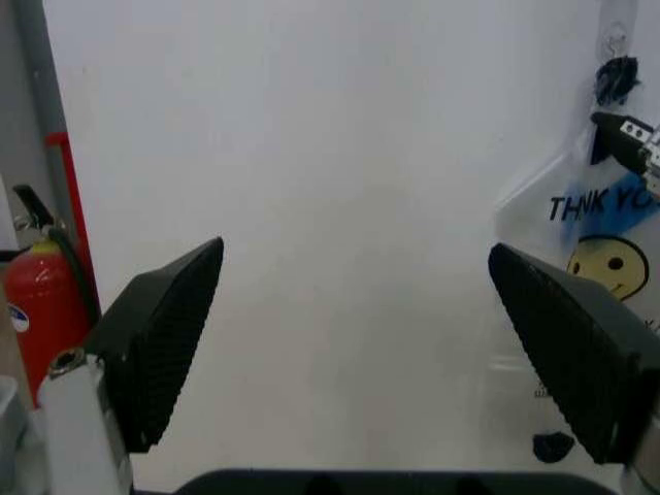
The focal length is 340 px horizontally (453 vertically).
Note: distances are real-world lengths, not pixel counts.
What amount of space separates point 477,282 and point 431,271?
0.231ft

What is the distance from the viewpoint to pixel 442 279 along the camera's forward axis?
0.514 metres

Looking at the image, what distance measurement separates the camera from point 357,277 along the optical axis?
0.528 meters

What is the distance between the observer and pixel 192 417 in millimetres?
618

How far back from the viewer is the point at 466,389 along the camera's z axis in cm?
54.5

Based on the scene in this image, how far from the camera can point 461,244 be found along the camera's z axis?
50.0 centimetres

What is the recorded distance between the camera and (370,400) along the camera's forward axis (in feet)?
1.866

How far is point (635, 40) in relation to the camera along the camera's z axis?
42.6 centimetres

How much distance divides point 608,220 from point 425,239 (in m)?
0.248

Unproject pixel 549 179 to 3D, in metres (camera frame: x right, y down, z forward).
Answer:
(0.307, -0.071, 0.463)

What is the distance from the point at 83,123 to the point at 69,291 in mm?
220

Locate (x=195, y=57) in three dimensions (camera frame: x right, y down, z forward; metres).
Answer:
(-0.195, -0.210, 0.490)

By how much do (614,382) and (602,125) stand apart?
1.586 feet

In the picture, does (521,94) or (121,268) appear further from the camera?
(121,268)

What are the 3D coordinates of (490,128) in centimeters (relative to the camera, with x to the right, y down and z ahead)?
(22.5, -12.4, 46.4)

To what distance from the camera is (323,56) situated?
0.469m

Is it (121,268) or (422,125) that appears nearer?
(422,125)

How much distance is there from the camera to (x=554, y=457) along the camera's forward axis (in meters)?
0.555

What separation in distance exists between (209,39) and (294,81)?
0.431 feet

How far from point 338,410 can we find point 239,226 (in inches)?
11.40
